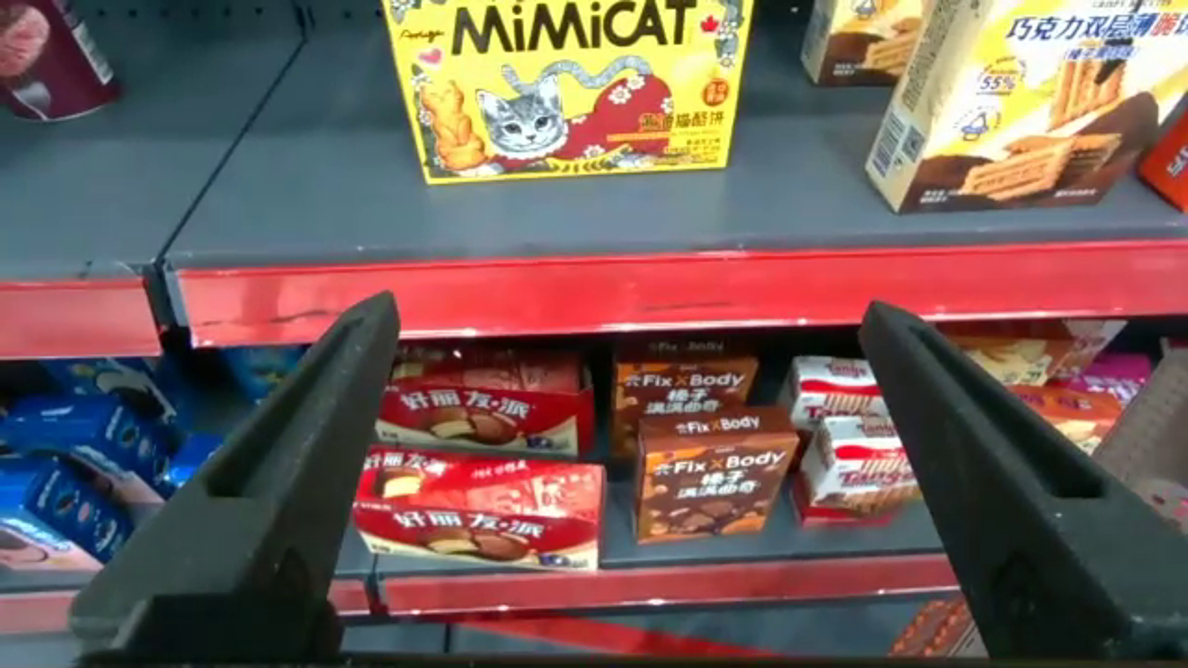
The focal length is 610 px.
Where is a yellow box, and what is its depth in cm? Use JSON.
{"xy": [565, 84], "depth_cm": 32.3}
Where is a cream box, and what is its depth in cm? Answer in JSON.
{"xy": [1012, 102], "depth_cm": 30.2}
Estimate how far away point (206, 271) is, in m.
0.303
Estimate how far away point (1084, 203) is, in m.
0.354
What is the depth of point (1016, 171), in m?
0.334
